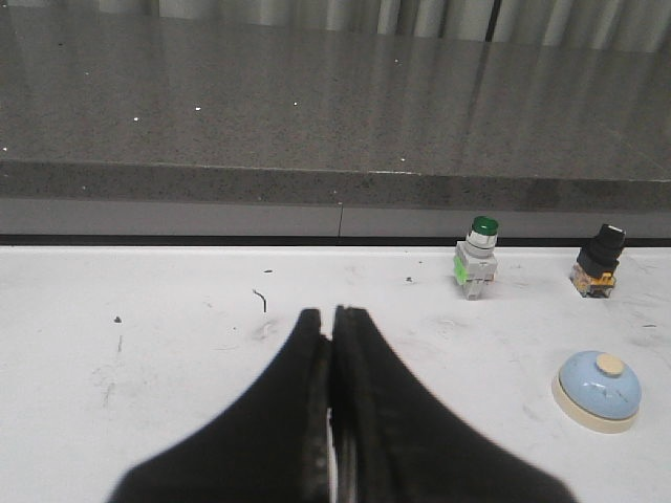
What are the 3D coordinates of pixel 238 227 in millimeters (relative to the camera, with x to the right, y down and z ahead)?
(-105, 0, 552)

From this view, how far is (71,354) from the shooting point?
0.412 m

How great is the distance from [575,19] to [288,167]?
0.933 m

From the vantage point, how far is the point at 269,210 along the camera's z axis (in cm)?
54.3

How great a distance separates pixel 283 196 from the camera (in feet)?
1.738

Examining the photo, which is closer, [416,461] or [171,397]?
[416,461]

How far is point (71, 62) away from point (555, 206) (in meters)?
0.669

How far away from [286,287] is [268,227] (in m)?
0.082

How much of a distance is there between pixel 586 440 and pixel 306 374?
1.244 ft

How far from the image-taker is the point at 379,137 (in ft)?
1.983

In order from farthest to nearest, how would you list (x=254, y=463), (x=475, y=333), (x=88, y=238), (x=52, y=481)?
1. (x=88, y=238)
2. (x=475, y=333)
3. (x=52, y=481)
4. (x=254, y=463)

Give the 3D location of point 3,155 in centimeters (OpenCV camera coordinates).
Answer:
(-30.8, -6.7, 48.1)

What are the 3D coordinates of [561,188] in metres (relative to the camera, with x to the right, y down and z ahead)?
(0.243, -0.043, 0.558)

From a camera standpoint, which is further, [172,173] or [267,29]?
[267,29]

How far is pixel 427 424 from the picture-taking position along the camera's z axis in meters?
0.073

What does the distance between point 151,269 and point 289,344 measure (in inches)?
17.49

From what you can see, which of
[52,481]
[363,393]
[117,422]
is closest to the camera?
[363,393]

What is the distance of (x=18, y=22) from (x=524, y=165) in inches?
33.97

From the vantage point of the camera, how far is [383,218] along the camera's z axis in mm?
566

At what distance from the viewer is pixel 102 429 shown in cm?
35.9

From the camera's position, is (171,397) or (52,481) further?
(171,397)

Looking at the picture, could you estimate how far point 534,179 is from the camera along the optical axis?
54.8 centimetres

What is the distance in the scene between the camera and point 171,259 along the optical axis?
528 millimetres
